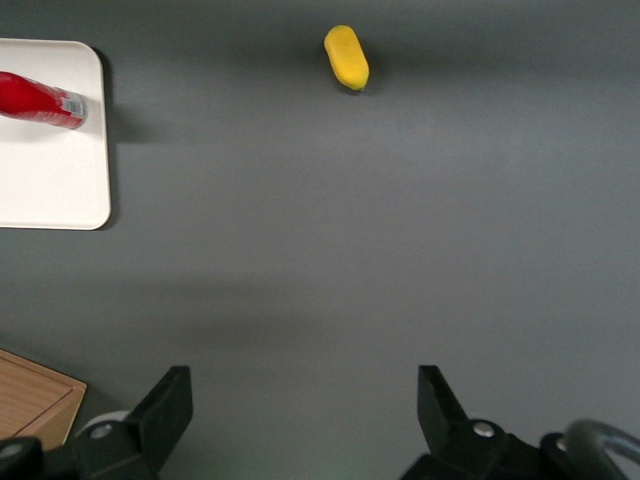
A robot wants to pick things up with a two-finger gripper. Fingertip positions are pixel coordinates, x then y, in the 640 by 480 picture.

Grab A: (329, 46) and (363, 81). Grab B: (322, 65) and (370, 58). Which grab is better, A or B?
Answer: B

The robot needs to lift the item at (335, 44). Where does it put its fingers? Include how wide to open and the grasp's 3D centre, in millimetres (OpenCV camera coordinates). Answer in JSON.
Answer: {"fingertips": [[325, 73], [366, 52]], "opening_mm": 63, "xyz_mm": [29, -247, 533]}

